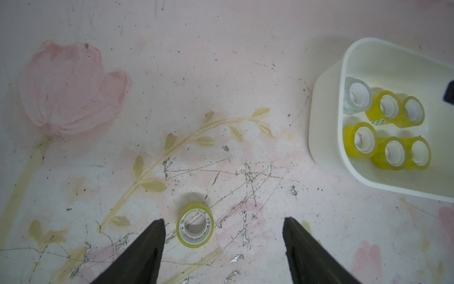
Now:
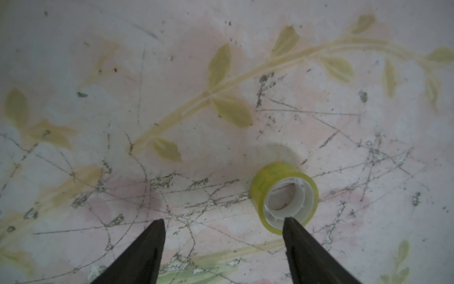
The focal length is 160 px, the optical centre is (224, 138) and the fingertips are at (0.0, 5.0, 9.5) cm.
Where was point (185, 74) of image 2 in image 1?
[121, 177]
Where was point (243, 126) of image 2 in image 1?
[161, 191]
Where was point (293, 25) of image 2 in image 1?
[171, 132]
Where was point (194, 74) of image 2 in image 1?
[126, 175]
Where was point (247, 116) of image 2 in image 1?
[162, 184]
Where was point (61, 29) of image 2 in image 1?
[55, 182]
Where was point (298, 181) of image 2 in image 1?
[199, 210]
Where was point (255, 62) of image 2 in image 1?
[157, 157]
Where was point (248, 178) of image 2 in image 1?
[174, 219]
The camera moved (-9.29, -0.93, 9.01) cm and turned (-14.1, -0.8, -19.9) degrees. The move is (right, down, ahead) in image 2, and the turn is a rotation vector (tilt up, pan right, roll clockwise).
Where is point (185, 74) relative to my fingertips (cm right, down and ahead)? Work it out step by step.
Match in image 1: (121, 177)
Lens distortion: small
With the camera's turn undone = (121, 177) rotated by (14.1, 0.8, 19.9) degrees = (124, 101)
Shift in x = 124 - 185 = -61 px
Pixels from centre = 124 - 224 = -100 px
Depth = (focal length * move right - pixels from centre * move ahead) / shift = (160 * (-9.29) - (-100) * 9.01) / (-61) = (-1486.4 - (-901)) / (-61) = -585.4 / (-61) = 9.6 cm
Right of the camera: about -2.3 cm
Down from the camera: about -3.6 cm
From the fingertips = (right, down, depth) - fingertips = (-2.3, -3.6, 9.6) - (0.0, 5.0, 9.5) = (-2.3, -8.6, 0.1) cm
If I closed now, would that point be between the fingertips? no
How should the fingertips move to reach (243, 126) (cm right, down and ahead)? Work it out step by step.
Match in image 1: (161, 191)
Lens distortion: small
With the camera's turn undone = (161, 191) rotated by (14.1, 0.8, 19.9) degrees = (158, 128)
Shift in x = 158 - 243 = -85 px
Pixels from centre = 158 - 224 = -66 px
Depth = (focal length * move right - pixels from centre * move ahead) / shift = (160 * (-9.29) - (-66) * 9.01) / (-85) = (-1486.4 - (-594.66)) / (-85) = -891.74 / (-85) = 10.5 cm
Right of the camera = (x - centre x) * depth / focal length = (243 - 224) * 10.5 / 160 = 1.2 cm
Down from the camera = (y - centre y) * depth / focal length = (126 - 138) * 10.5 / 160 = -0.8 cm
From the fingertips = (right, down, depth) - fingertips = (1.2, -0.8, 10.5) - (0.0, 5.0, 9.5) = (1.2, -5.8, 1.0) cm
If I closed now, would that point be between the fingertips? no
